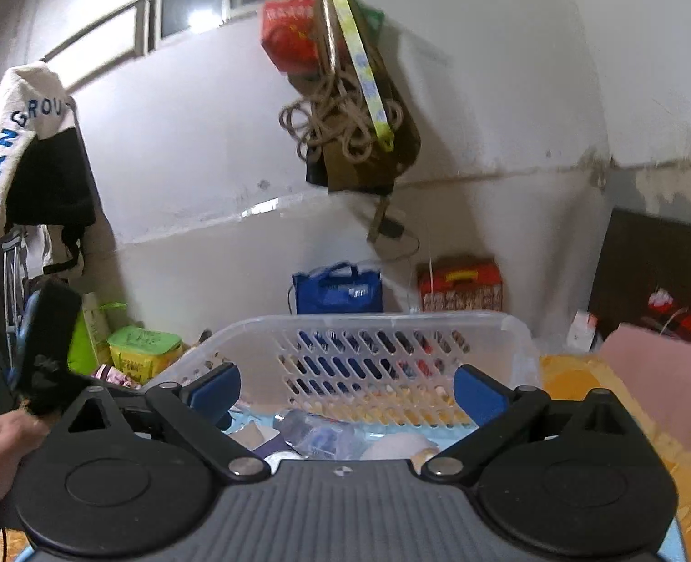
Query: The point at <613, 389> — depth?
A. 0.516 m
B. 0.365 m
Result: A
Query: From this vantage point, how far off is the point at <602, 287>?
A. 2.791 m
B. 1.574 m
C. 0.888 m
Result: C
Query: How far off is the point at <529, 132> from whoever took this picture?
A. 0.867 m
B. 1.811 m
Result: A
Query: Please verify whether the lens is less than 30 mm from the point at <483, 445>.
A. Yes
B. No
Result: B
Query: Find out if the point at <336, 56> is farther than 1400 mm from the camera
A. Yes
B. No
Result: B
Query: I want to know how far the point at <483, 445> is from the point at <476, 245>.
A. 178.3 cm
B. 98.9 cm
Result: B
